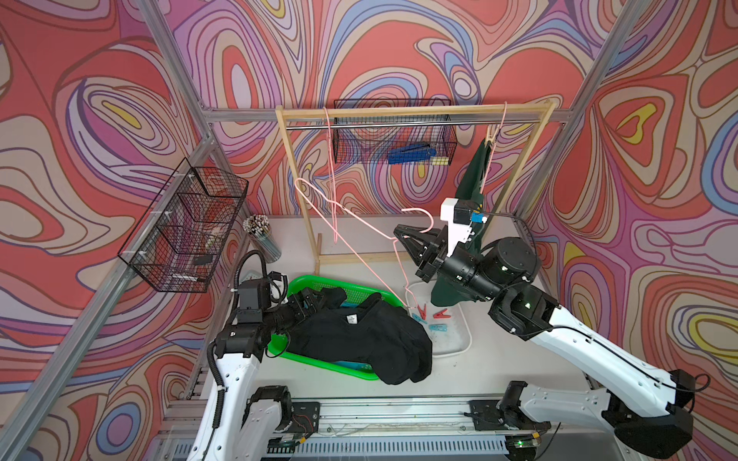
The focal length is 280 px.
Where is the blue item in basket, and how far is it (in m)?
(404, 154), 0.836 m
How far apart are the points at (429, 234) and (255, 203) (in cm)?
94.7
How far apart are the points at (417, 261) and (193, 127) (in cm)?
85.6
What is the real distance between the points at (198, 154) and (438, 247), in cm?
82.4
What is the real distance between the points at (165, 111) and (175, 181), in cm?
18.8
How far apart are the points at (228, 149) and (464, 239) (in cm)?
93.1
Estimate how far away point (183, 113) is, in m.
0.846
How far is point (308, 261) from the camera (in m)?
1.074
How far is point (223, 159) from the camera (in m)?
1.020
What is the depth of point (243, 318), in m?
0.565
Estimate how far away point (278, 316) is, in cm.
62.6
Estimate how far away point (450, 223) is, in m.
0.447
